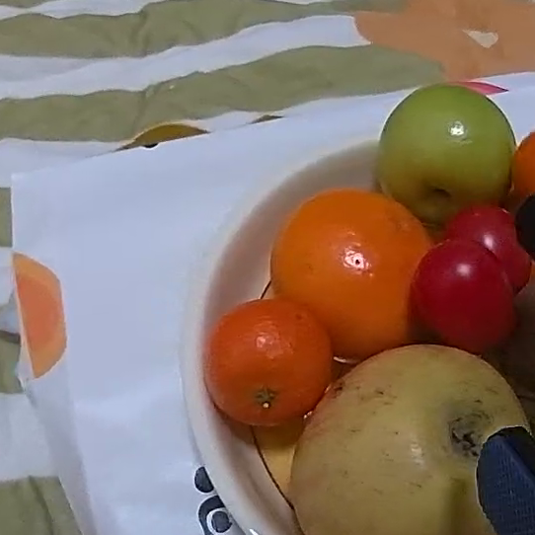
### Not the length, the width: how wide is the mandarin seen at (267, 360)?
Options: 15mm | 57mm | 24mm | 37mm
37mm

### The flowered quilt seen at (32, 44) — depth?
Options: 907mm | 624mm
624mm

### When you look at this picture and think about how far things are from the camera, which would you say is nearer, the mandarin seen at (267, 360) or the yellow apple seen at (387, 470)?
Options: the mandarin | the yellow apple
the yellow apple

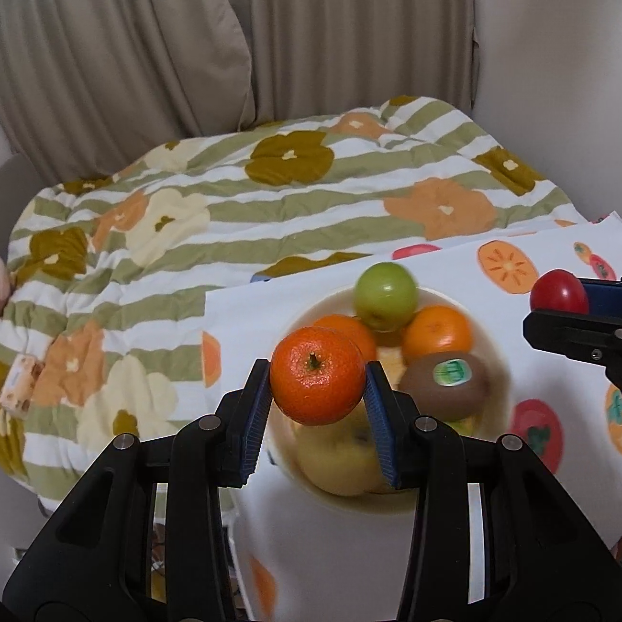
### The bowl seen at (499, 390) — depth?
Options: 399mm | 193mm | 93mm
193mm

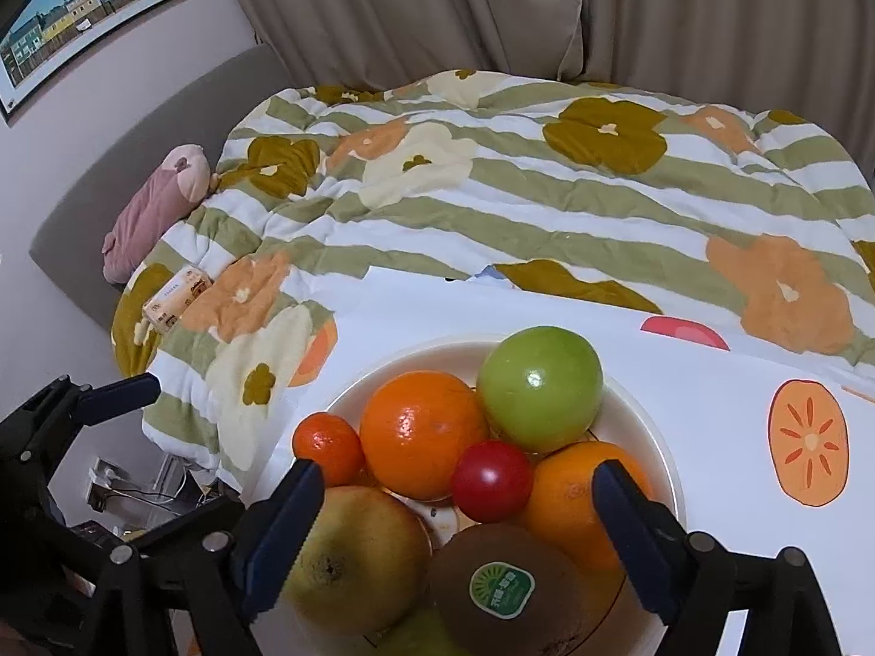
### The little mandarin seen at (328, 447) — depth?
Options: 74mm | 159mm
159mm

